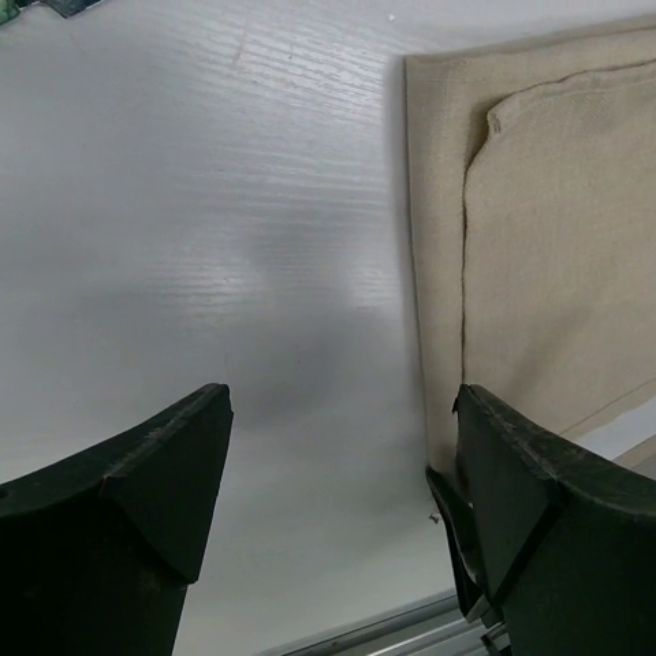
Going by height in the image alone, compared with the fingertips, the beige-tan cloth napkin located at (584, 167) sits higher.
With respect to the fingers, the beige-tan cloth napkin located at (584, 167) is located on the right.
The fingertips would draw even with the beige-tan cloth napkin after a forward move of 6.0 inches.
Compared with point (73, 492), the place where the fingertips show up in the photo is higher.
